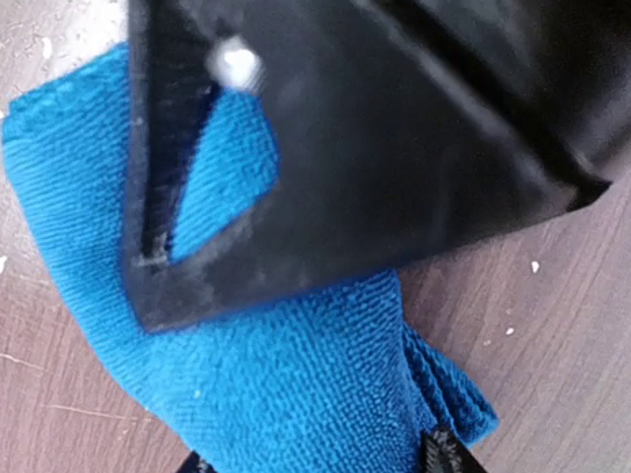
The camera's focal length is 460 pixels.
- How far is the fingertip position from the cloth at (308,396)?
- Approximately 3.4 centimetres.
